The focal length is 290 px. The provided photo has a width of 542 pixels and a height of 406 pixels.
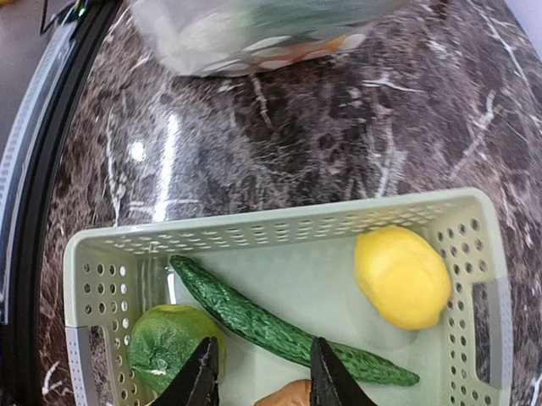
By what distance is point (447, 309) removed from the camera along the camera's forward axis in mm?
198

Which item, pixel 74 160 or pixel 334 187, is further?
pixel 74 160

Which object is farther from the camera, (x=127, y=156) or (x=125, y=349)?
(x=127, y=156)

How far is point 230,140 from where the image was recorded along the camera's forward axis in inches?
10.63

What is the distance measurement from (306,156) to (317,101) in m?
0.062

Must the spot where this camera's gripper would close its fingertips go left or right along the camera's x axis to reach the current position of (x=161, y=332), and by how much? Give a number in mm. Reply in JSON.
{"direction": "left", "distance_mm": 69}

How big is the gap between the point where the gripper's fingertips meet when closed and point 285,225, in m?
0.093

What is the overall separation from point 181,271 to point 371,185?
0.180m

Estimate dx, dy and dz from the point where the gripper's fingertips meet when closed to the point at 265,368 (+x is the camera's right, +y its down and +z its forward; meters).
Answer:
(0.001, 0.082, 0.117)

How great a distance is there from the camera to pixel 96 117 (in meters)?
0.290

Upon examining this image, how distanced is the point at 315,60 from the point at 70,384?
1.433ft

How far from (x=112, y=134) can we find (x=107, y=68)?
110 millimetres

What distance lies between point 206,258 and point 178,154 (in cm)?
10.4

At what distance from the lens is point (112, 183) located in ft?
0.873

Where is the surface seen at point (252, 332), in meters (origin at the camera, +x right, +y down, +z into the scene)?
(-0.008, 0.094, 0.196)

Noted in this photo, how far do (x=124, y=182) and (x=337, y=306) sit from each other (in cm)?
22.8

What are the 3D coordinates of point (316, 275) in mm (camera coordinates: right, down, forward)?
(43, 59, 231)

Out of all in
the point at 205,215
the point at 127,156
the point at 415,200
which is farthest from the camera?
the point at 127,156

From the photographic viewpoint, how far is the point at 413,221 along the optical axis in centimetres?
20.5

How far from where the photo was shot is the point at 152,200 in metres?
0.259

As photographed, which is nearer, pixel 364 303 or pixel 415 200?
pixel 415 200

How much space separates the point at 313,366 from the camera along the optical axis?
0.085 m

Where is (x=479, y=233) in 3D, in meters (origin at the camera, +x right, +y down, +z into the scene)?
(0.149, 0.020, 0.161)

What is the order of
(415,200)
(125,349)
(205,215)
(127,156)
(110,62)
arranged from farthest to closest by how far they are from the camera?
(110,62), (127,156), (205,215), (125,349), (415,200)

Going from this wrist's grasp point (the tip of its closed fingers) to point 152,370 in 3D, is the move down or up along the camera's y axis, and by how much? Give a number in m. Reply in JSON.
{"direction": "down", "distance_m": 0.063}

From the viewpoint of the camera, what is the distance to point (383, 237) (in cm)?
19.0

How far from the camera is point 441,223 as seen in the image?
0.674 ft
